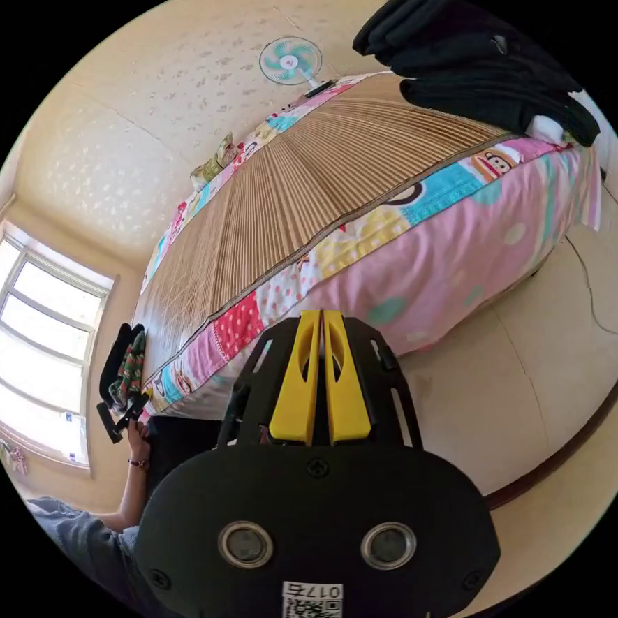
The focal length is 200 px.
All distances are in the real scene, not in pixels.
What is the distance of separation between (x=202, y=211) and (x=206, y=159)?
858mm

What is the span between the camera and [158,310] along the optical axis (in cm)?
67.6

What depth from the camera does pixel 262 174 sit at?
519 mm

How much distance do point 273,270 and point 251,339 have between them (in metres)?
0.105

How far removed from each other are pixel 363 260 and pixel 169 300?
2.304 feet

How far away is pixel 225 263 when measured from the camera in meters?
0.401

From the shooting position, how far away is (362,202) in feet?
0.773

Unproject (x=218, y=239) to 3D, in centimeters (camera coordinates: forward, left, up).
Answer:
(50.0, 25.4, 19.5)

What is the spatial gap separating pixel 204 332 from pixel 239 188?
54.2 cm

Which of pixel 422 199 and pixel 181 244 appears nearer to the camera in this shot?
pixel 422 199

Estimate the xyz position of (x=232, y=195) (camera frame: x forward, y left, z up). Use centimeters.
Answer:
(60.9, 27.3, 40.5)

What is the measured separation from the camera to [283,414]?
2.46 inches

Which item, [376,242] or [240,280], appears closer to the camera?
[376,242]

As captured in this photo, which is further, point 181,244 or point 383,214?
point 181,244

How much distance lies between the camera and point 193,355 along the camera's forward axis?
352mm

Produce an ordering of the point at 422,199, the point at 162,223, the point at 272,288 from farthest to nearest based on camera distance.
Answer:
the point at 162,223, the point at 272,288, the point at 422,199

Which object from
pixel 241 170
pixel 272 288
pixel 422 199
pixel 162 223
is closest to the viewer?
pixel 422 199

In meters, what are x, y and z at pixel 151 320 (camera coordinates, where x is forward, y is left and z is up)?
(0.726, 0.715, -0.045)

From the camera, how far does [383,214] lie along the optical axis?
8.20 inches

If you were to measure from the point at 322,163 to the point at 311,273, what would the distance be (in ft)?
0.910

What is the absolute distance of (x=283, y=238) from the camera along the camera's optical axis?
306 millimetres

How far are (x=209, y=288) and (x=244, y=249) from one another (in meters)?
0.120

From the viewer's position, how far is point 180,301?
1.721 feet
